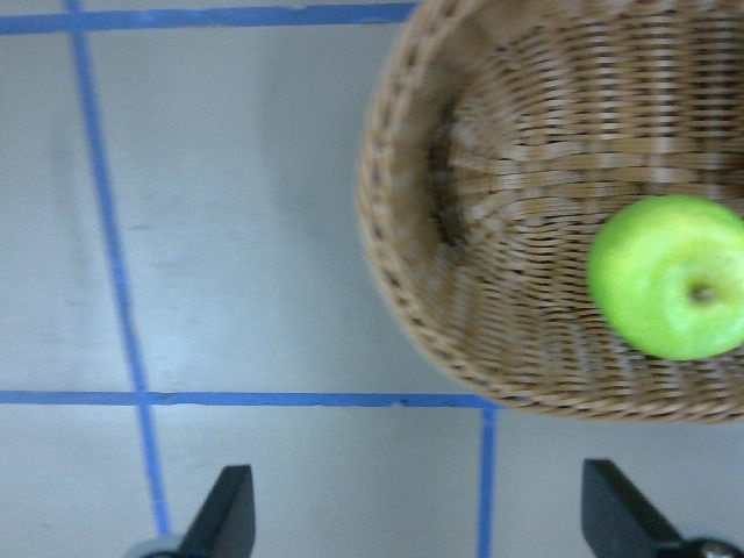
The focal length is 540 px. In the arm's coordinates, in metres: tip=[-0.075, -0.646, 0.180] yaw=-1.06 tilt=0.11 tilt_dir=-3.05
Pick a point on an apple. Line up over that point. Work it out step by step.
Apple: at (665, 270)
Where the gripper would land: (408, 342)
Offset right in the image ≈ 0.128 m
Offset up in the image ≈ 0.036 m
Image right, in the arm's axes = (cos(yaw), sin(yaw)) = (cos(-1.06), sin(-1.06)) = (0.489, -0.872)
Image up, in the arm's axes = (-sin(yaw), cos(yaw)) = (0.872, 0.489)
Move = offset right × image right + offset up × image up = 0.128 × (0.489, -0.872) + 0.036 × (0.872, 0.489) = (0.094, -0.094) m
New position = tip + move = (-0.075, -0.646) + (0.094, -0.094) = (0.019, -0.740) m
Distance to move = √(0.094² + (-0.094)²) = 0.133 m
Already lined up (within 0.02 m)? 0.133 ≥ 0.02, so no
